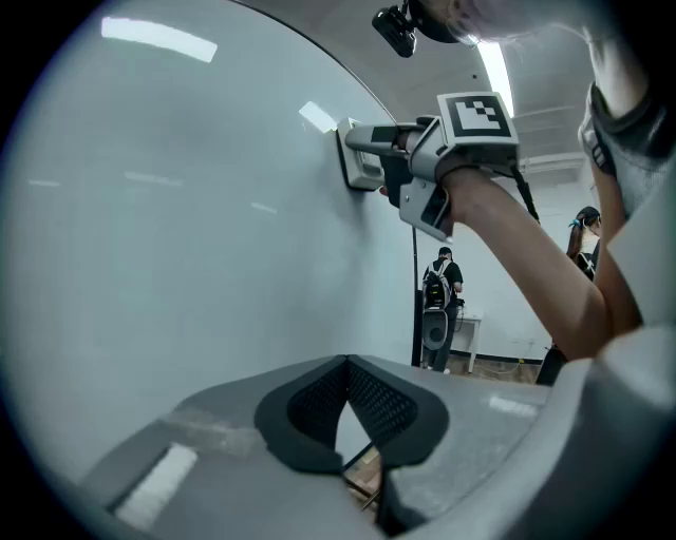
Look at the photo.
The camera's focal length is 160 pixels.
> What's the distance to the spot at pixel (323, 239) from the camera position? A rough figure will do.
About 17 centimetres.
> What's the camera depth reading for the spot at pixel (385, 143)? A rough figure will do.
About 14 centimetres.
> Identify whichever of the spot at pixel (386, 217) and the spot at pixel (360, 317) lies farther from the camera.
The spot at pixel (386, 217).
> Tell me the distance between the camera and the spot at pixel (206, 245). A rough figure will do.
About 9 centimetres.
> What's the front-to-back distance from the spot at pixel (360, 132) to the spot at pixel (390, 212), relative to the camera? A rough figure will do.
About 16 centimetres.
